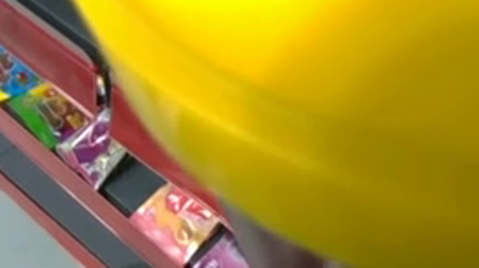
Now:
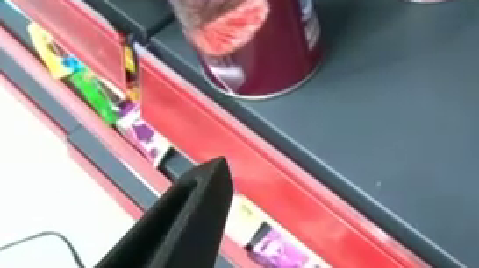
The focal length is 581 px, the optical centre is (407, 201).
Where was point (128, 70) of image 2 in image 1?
[99, 95]
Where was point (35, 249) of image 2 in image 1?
out of view
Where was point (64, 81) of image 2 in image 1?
[1, 106]
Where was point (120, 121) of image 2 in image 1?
[61, 145]
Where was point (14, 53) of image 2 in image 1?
out of view
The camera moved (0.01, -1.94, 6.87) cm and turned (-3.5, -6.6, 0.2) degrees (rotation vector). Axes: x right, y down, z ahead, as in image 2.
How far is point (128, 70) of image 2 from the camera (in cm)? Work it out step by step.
Match in image 1: (99, 95)
Lens distortion: small
Corrected for the turn = (99, 95) rotated by (3.5, 6.6, -0.2) degrees = (177, 65)
Disparity in x = 177 - 128 = 49 px
Pixels from centre = 177 - 407 = -230 px
Depth = (focal length × move right - pixels from centre × move ahead) / disparity = (581 × 0.01 - (-230) × 6.87) / 49 = (5.81 - (-1580.1)) / 49 = 1585.91 / 49 = 32.4 cm
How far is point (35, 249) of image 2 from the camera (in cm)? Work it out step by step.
Match in image 1: out of view, so can't triangulate
Depth ≈ 129.0 cm
